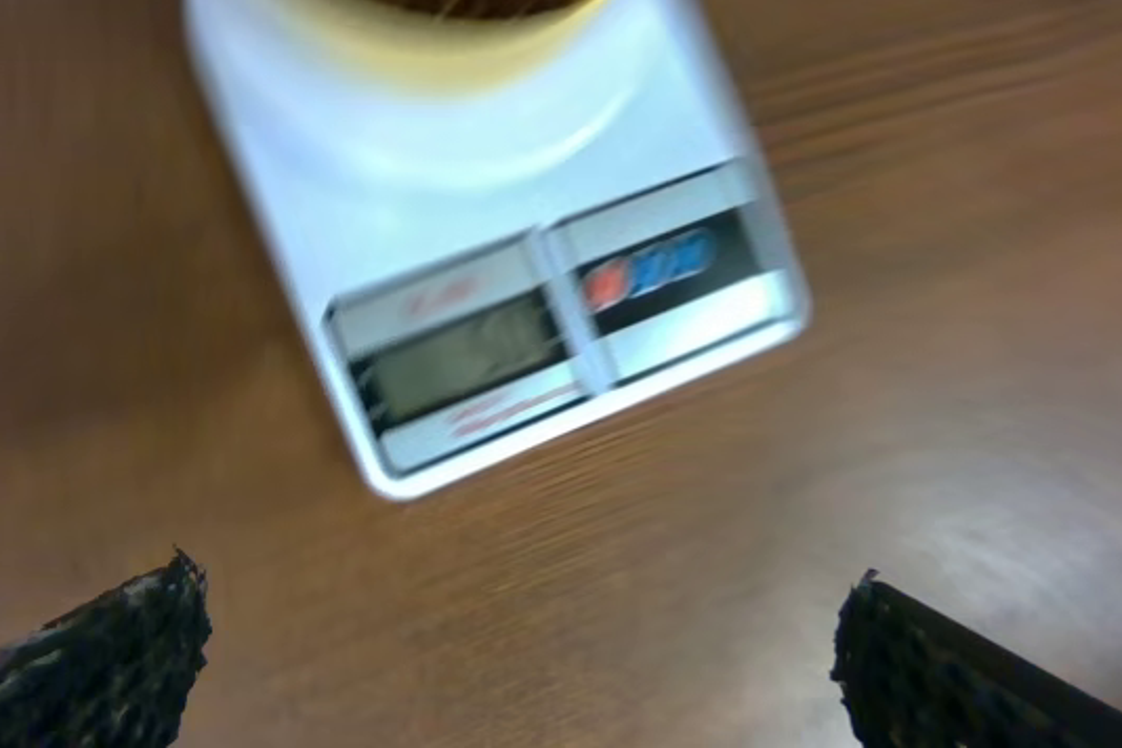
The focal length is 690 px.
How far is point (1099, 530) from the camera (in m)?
0.252
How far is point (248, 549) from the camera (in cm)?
21.0
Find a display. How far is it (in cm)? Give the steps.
Pixel: (454, 362)
Opposite edges: (379, 392), (548, 324)
Size in the image = sqrt((548 - 379)^2 + (392 - 324)^2) = 182 px
Real size ≈ 5.6 cm
Depth = focal length * real size / size in the image = 690 * 5.6 / 182 = 21.2 cm
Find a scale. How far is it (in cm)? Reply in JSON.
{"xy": [538, 267], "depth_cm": 21.4}
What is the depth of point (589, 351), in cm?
21.6
